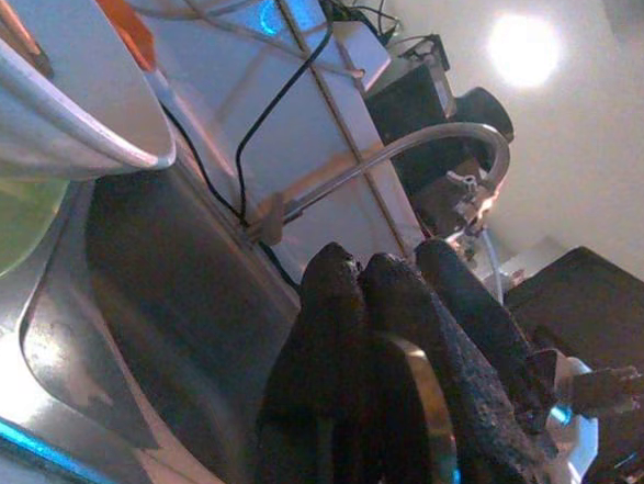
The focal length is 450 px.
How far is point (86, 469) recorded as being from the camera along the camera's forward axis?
0.432 feet

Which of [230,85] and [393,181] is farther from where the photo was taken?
[393,181]

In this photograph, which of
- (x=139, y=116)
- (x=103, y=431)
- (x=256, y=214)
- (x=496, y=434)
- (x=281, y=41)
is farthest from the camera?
(x=256, y=214)

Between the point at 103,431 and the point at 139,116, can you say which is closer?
the point at 103,431

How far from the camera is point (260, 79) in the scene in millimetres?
528

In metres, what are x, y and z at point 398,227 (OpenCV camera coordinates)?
(0.124, -0.023, 0.719)

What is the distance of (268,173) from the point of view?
1.954 ft

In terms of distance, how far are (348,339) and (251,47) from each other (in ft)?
1.67

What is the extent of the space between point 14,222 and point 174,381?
471mm

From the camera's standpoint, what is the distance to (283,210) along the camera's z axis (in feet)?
1.86

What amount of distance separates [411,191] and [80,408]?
63.2cm

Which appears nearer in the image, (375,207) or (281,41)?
(281,41)

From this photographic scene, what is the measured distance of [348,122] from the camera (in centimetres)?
59.3

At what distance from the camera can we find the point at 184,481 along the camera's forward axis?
0.17 metres

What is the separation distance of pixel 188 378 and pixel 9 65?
573 mm

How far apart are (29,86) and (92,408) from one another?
0.11 m

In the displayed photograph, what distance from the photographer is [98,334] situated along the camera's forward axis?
0.17 m

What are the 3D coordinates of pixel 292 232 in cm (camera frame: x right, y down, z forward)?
(-4.6, -1.5, 67.8)

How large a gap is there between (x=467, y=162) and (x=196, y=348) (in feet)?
1.68

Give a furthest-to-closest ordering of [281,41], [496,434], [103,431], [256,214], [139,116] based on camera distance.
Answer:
1. [256,214]
2. [281,41]
3. [139,116]
4. [103,431]
5. [496,434]

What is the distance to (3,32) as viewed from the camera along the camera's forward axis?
15.1 cm

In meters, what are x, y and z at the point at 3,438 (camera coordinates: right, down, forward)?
(-0.083, 0.051, 0.115)

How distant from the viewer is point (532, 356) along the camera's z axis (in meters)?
0.22
